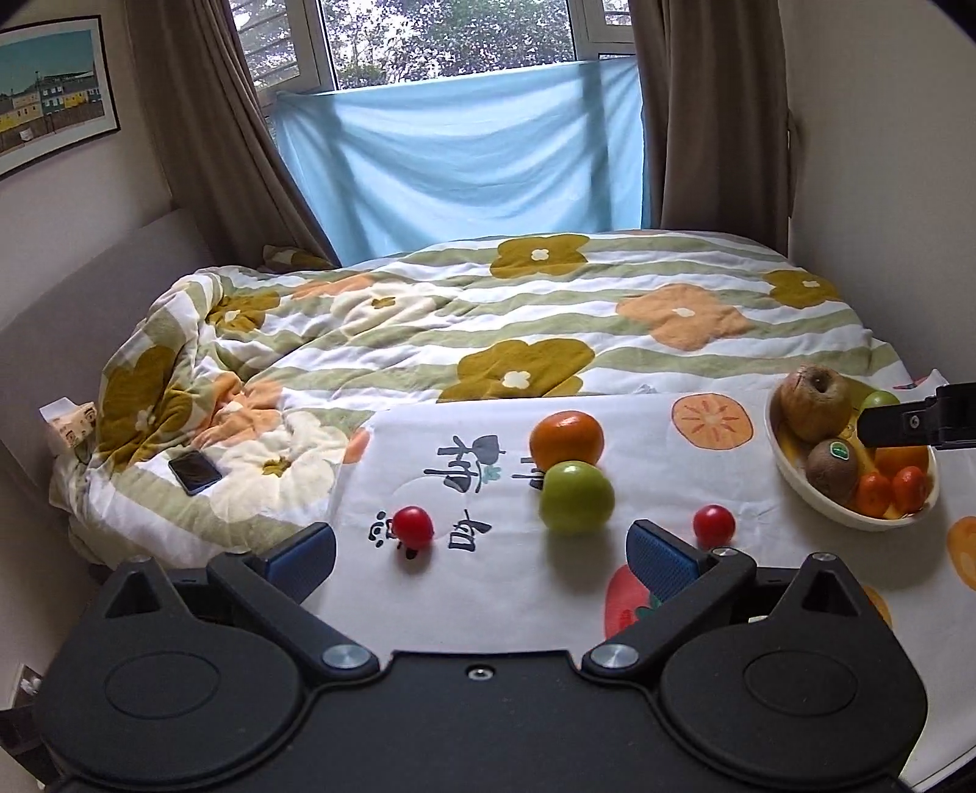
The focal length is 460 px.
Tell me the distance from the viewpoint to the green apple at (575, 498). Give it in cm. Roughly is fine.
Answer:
31 centimetres.
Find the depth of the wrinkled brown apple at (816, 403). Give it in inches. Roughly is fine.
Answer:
12 inches.
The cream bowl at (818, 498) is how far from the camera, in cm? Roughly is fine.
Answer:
28 centimetres.
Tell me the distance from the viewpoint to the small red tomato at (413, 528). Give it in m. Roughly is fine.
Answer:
0.34 metres.
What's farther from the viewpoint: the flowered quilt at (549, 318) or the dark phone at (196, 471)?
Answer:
The flowered quilt.
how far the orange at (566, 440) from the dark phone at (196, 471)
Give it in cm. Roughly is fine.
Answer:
74 centimetres.
